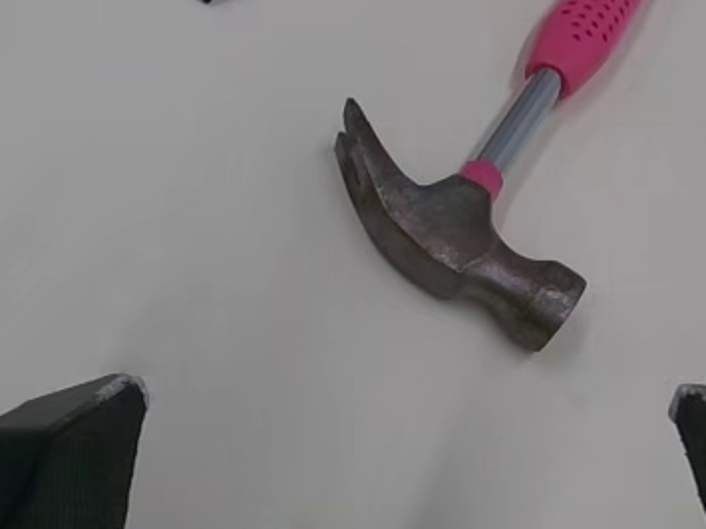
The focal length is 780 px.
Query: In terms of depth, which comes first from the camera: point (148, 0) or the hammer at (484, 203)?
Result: The hammer at (484, 203), it seems.
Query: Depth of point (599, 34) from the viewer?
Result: 0.232 metres, roughly.
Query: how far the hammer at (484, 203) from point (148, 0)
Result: I'd say 0.108 metres.
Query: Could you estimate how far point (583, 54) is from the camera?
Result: Approximately 0.228 metres.
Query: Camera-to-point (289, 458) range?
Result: Somewhere near 0.161 metres.
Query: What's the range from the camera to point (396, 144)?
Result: Roughly 0.210 metres from the viewpoint.
